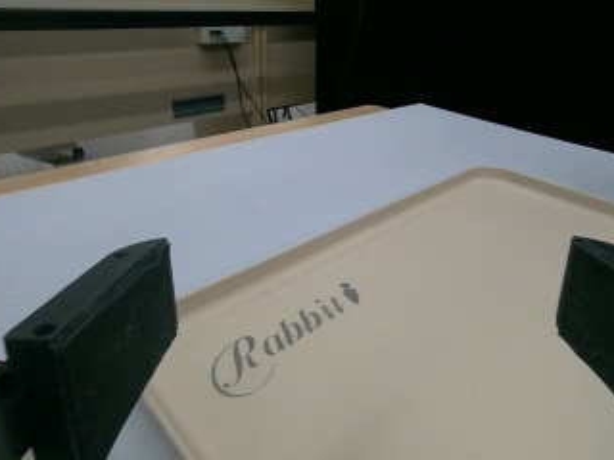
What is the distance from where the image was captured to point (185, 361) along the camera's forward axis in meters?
0.200

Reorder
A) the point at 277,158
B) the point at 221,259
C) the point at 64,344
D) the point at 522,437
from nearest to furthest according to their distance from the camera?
1. the point at 64,344
2. the point at 522,437
3. the point at 221,259
4. the point at 277,158

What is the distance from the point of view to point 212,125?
157.3 centimetres

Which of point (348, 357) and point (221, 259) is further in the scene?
point (221, 259)

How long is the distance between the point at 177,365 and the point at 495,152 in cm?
43.6

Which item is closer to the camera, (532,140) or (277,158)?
(277,158)

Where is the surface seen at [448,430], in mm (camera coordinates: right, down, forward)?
(59, 84, 172)

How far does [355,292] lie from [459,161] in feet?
0.905

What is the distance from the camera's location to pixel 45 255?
277 mm

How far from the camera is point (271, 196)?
0.366 meters

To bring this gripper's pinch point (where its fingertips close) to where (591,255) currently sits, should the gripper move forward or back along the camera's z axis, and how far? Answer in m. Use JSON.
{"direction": "back", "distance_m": 0.031}

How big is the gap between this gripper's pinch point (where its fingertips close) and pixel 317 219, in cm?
22.0

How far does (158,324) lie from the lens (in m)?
0.087

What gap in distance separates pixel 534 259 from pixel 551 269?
13 millimetres

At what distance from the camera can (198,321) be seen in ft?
0.734

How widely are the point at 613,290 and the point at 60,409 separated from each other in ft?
0.314

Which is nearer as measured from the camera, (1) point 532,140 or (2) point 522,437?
(2) point 522,437

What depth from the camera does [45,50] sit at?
1125 mm

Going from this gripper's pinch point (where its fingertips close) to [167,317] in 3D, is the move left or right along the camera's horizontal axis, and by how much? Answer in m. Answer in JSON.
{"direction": "left", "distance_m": 0.044}

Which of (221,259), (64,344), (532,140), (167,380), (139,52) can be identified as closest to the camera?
(64,344)

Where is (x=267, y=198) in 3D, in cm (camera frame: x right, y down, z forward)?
(-3.3, -2.7, 36.1)

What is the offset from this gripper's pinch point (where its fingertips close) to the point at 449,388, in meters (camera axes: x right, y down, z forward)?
(0.053, 0.066, 0.078)

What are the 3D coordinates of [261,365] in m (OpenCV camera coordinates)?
(-0.021, 0.065, 0.200)

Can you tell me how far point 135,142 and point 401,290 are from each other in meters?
1.702

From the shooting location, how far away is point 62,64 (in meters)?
1.164

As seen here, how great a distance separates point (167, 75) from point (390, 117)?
101.5cm

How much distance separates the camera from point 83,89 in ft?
4.036
